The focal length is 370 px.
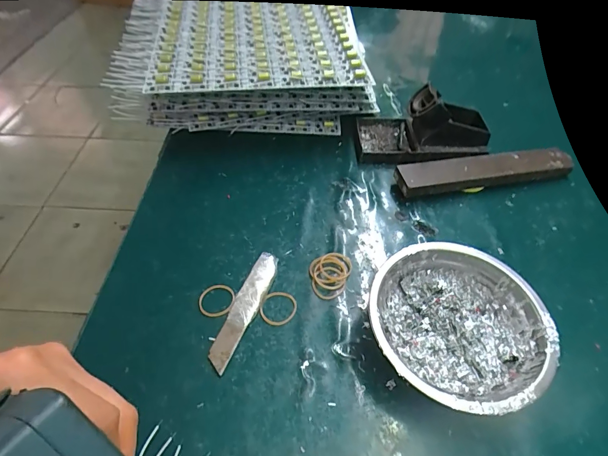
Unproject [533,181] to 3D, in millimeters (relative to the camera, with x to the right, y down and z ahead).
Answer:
(249, -50, 401)

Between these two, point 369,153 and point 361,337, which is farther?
point 369,153

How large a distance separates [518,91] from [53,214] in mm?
1430

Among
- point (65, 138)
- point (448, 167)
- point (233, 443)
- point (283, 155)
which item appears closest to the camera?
point (233, 443)

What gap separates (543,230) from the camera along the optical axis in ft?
1.194

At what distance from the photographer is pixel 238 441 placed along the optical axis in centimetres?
24.6

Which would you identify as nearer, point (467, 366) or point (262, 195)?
point (467, 366)

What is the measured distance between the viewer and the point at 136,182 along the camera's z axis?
1498mm

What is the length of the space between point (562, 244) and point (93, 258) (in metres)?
1.371

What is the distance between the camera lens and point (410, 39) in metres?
0.728

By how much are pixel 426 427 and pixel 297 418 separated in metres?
0.089

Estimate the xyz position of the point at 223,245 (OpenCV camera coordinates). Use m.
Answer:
(-0.077, 0.017, 0.353)

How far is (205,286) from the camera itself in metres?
0.326

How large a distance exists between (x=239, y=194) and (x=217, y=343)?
0.551ft

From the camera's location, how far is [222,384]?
27.0 centimetres

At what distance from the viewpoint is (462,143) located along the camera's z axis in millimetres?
415

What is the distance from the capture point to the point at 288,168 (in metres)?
0.421

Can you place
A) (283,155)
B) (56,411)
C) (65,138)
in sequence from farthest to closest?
(65,138) → (283,155) → (56,411)

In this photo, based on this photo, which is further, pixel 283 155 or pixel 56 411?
pixel 283 155

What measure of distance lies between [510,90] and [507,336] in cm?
41.9

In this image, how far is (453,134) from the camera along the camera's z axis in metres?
0.406

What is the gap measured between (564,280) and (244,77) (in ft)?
1.196

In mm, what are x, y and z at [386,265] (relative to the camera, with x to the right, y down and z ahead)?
(66, 30, 294)
